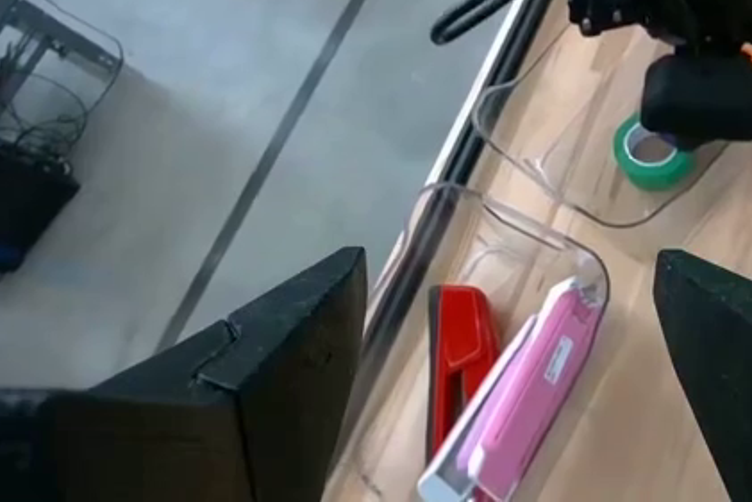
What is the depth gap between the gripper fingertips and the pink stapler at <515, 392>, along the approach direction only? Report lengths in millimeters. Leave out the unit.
195
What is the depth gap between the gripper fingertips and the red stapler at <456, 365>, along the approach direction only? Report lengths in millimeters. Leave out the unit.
262
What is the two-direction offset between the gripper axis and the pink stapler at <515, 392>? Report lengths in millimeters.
23 right; 187 down
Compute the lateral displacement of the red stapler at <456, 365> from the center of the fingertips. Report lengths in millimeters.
15 left
